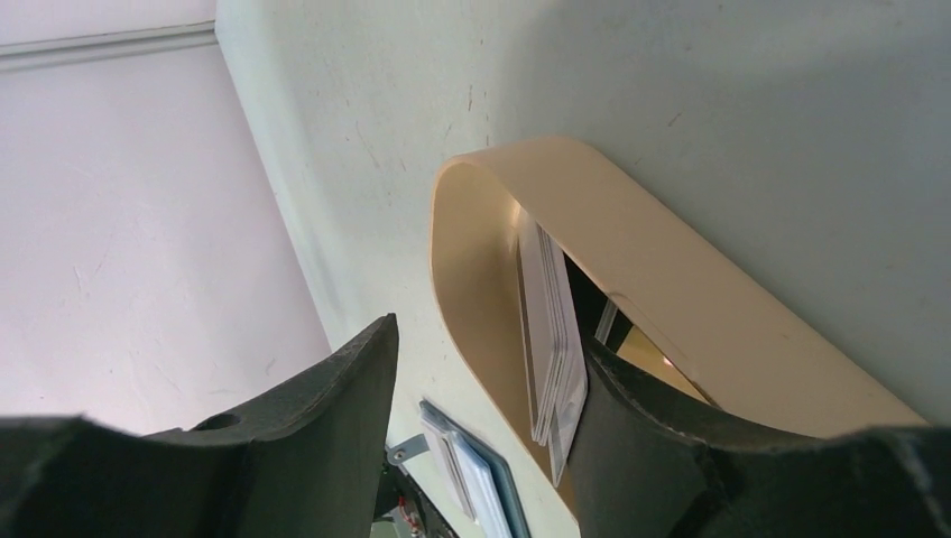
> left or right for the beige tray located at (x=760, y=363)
right
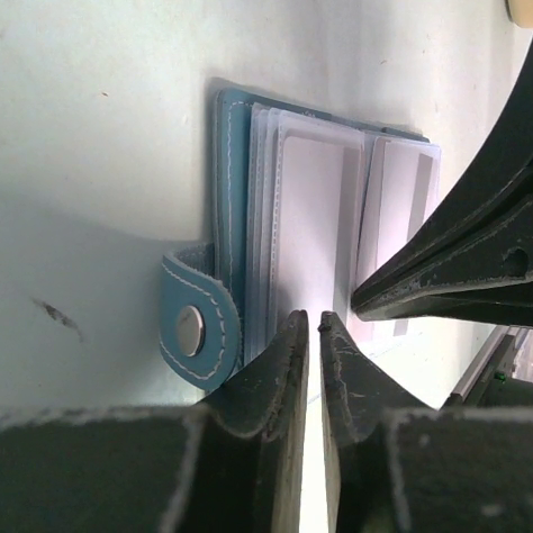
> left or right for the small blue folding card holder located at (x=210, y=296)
left
